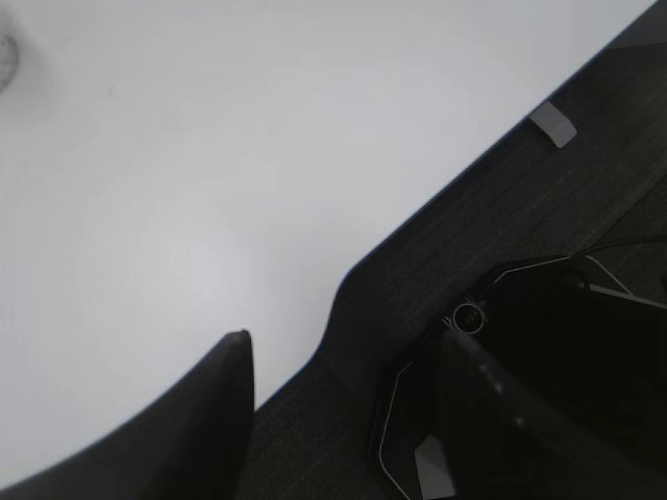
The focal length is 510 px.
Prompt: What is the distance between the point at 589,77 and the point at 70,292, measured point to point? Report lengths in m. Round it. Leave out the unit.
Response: 1.09

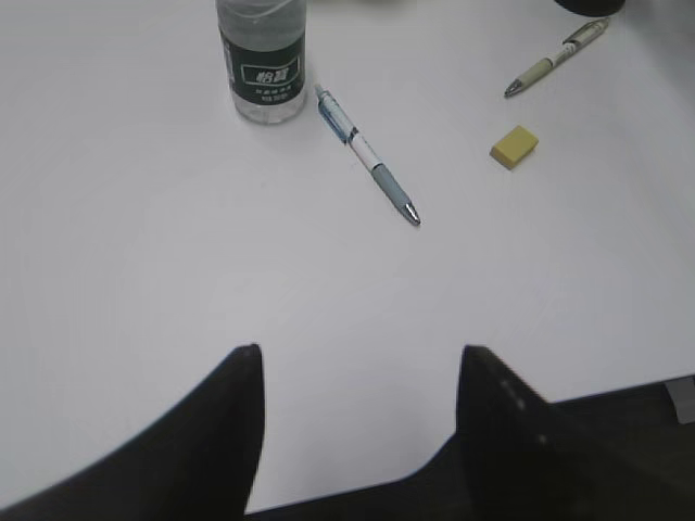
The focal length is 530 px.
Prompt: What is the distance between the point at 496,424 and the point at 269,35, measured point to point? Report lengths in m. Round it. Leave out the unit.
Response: 0.30

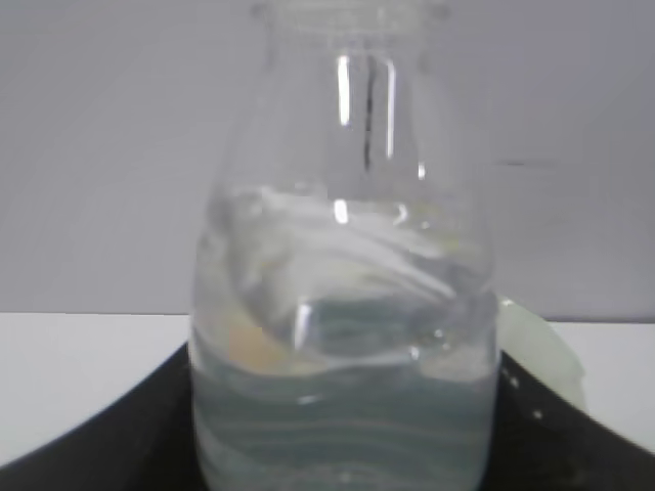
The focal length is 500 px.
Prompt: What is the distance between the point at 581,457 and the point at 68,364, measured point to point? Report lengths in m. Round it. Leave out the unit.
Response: 0.45

